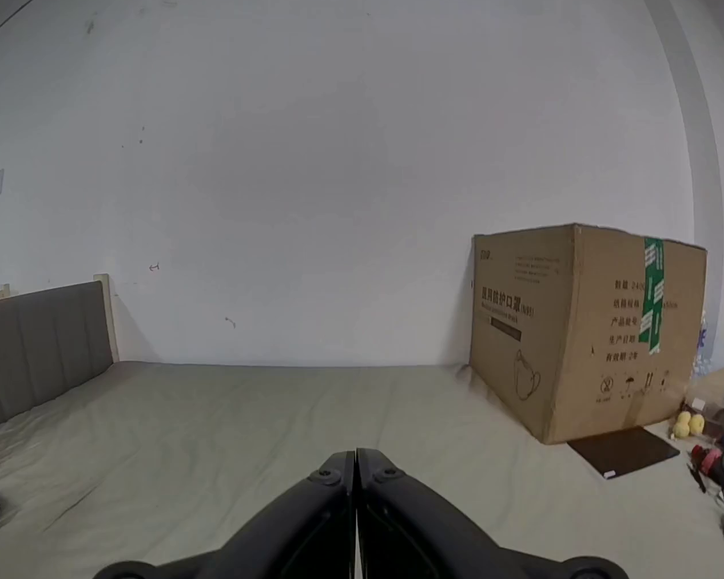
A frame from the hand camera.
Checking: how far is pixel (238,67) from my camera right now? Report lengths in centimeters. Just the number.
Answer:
105.2
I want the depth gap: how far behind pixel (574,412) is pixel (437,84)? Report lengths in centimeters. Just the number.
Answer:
45.4
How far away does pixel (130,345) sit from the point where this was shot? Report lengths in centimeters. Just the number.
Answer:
116.8
